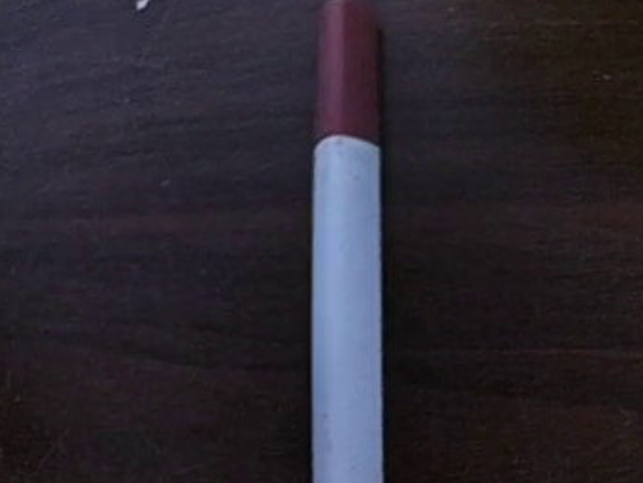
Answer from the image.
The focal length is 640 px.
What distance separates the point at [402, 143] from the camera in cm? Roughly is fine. approx. 12 centimetres
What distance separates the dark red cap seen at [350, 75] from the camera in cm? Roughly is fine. approx. 12 centimetres
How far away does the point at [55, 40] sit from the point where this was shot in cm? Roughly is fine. approx. 16 centimetres
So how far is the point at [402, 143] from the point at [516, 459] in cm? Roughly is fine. approx. 6 centimetres
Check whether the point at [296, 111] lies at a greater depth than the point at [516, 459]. yes
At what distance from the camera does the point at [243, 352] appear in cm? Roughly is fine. approx. 13 centimetres
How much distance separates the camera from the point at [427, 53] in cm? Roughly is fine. approx. 13 centimetres
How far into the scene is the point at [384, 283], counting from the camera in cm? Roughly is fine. approx. 12 centimetres
